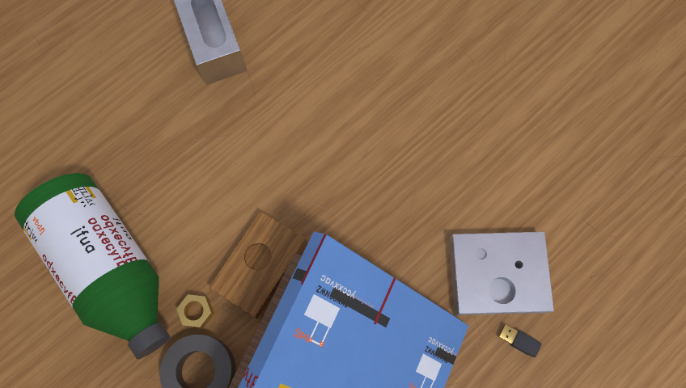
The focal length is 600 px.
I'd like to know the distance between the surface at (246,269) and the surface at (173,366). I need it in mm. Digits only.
97

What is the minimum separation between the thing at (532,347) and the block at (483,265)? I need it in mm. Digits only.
9

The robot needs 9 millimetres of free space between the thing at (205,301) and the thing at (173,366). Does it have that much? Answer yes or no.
no

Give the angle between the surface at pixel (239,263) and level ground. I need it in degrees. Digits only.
0

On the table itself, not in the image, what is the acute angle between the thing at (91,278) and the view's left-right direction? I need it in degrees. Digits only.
52

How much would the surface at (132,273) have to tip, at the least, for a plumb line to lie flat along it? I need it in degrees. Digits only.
46

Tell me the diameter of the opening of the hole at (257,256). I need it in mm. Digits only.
23

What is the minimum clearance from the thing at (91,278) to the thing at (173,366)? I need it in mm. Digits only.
5

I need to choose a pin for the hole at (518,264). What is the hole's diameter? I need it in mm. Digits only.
7

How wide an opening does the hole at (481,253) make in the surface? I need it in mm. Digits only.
10

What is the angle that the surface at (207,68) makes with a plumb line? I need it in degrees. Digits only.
0

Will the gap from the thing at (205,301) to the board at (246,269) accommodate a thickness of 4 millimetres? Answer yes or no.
yes

